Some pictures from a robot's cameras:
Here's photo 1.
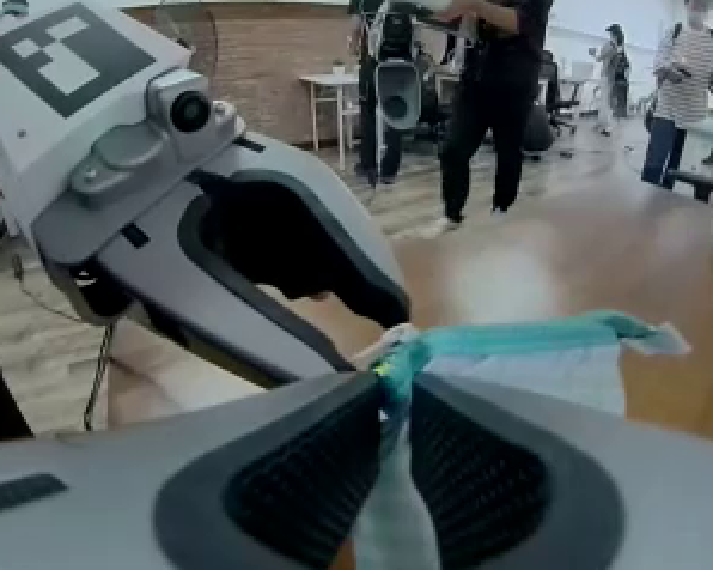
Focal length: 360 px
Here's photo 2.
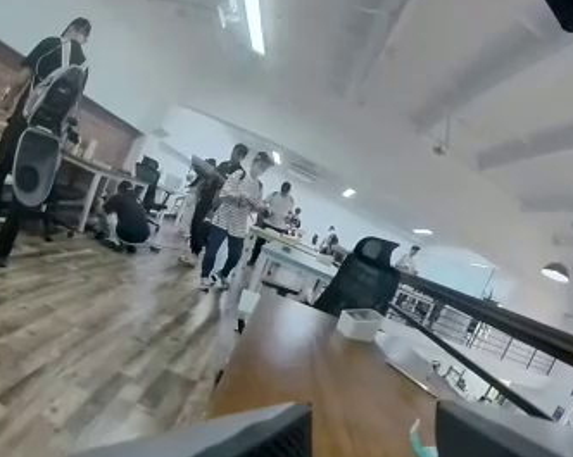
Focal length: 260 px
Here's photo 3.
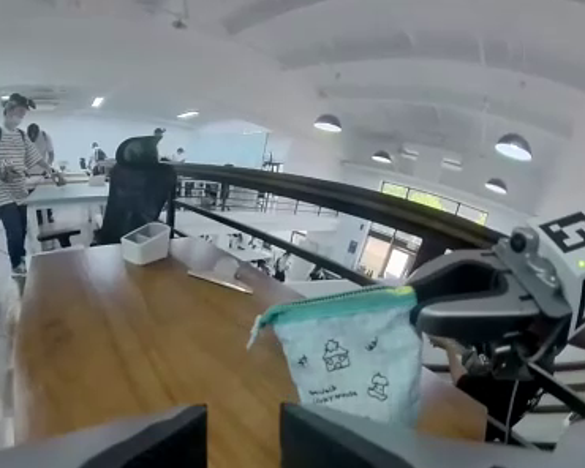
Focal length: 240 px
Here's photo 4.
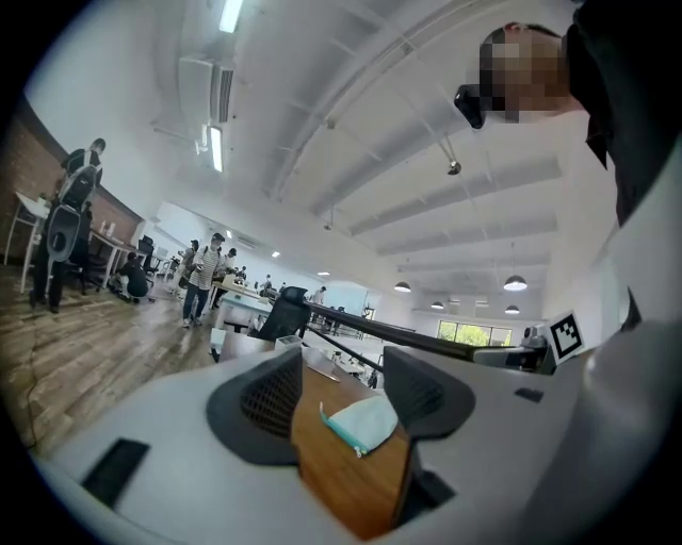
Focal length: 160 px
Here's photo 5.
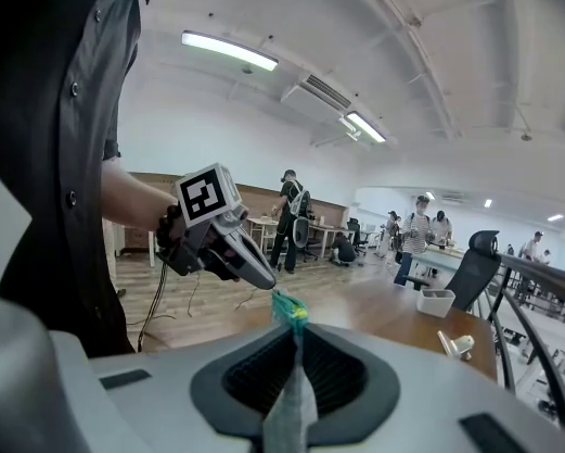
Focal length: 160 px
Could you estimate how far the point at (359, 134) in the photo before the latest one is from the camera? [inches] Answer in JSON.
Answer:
{"value_in": 81.3}
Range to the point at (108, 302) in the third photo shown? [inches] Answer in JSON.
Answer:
{"value_in": 14.0}
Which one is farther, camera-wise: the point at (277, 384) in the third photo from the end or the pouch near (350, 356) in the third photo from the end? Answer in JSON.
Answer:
{"value": "point at (277, 384) in the third photo from the end"}
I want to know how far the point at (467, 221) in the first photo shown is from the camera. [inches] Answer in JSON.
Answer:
{"value_in": 83.3}
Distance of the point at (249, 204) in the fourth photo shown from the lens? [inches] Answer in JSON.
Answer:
{"value_in": 146.1}
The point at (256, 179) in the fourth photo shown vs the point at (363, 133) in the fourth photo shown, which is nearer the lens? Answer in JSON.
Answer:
{"value": "point at (363, 133) in the fourth photo shown"}
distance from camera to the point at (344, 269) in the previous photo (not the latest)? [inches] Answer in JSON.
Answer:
{"value_in": 204.3}
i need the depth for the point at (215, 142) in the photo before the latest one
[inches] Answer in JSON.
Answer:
{"value_in": 67.2}
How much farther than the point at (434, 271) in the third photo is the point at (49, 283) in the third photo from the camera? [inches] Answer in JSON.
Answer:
{"value_in": 5.8}
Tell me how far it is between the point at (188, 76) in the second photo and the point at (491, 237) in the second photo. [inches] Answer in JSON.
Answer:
{"value_in": 243.8}
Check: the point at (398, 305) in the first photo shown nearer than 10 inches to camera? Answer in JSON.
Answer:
{"value": true}
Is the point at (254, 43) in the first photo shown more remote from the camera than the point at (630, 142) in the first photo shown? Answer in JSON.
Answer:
{"value": false}
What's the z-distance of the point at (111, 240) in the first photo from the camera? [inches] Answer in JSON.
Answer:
{"value_in": 4.7}
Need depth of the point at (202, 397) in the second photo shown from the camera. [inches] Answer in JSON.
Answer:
{"value_in": 48.9}
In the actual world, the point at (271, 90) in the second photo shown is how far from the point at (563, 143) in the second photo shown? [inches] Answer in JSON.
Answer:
{"value_in": 174.9}
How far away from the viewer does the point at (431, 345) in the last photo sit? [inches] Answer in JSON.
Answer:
{"value_in": 10.1}
